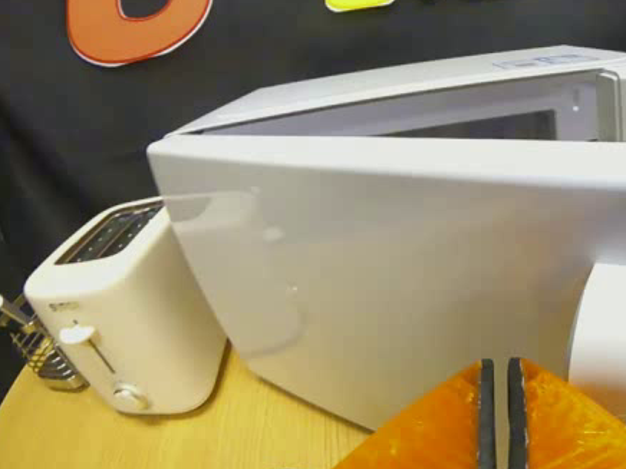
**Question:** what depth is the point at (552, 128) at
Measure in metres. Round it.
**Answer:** 0.30

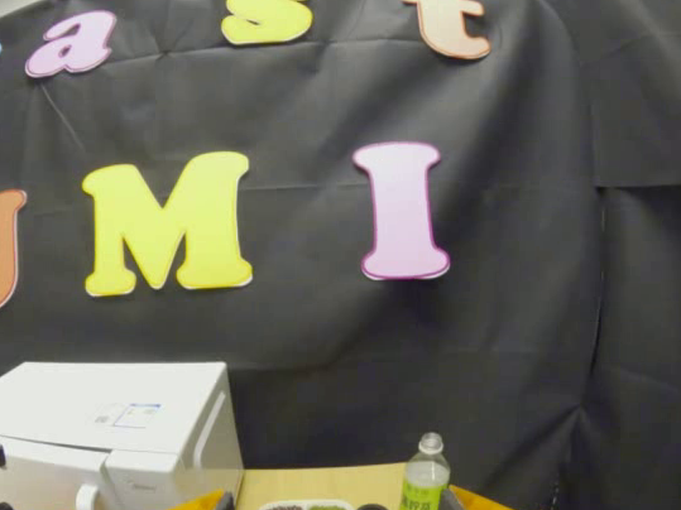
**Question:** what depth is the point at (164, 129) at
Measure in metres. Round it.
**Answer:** 0.75

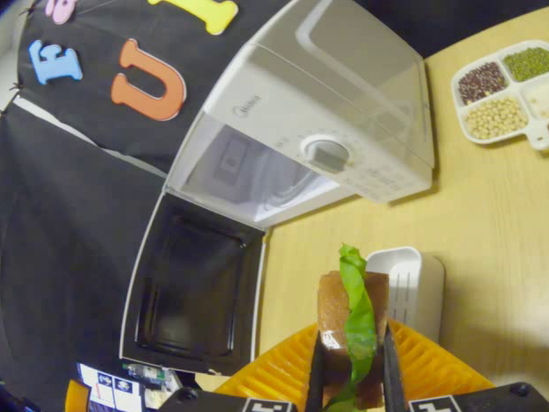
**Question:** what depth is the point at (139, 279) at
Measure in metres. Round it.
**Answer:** 0.44

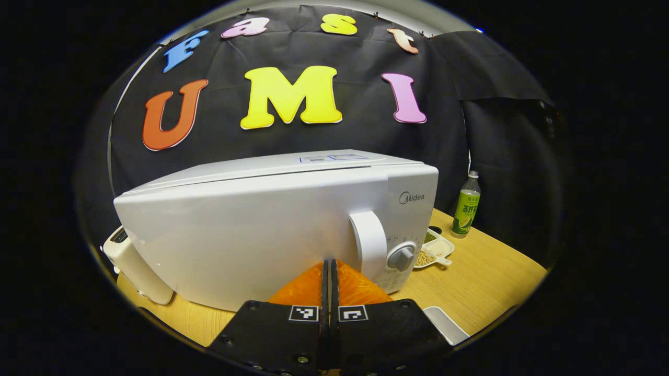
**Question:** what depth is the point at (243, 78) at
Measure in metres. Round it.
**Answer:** 0.40

